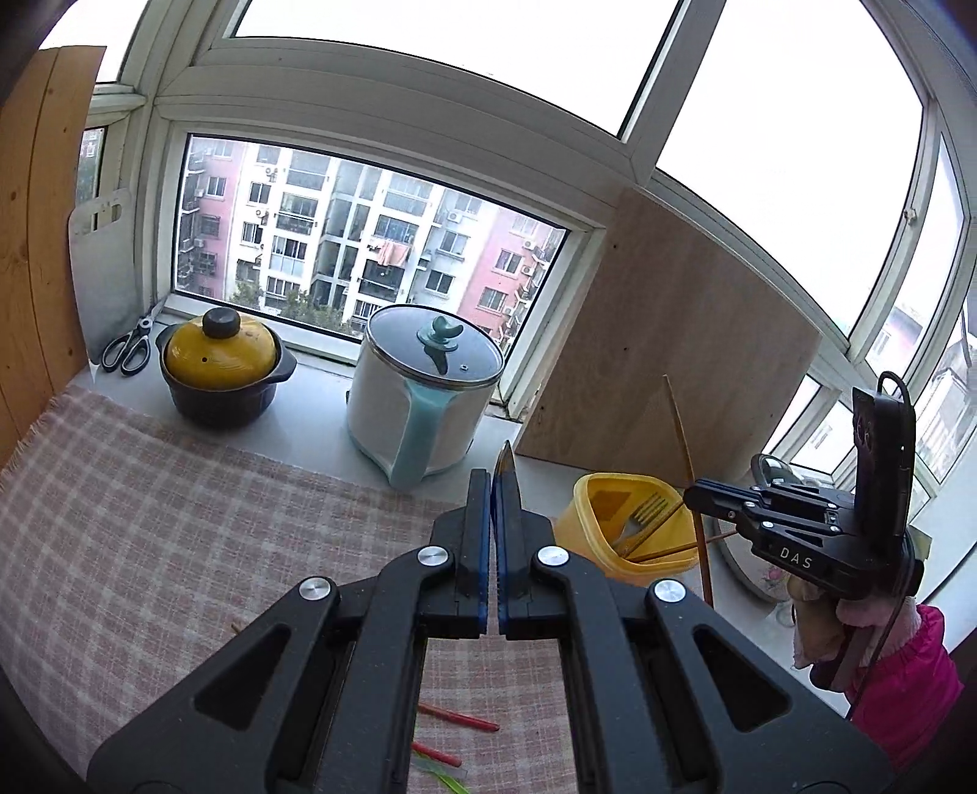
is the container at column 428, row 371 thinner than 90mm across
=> Nope
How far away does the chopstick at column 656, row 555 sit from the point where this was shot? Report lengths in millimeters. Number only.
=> 327
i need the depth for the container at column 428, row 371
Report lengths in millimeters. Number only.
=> 374
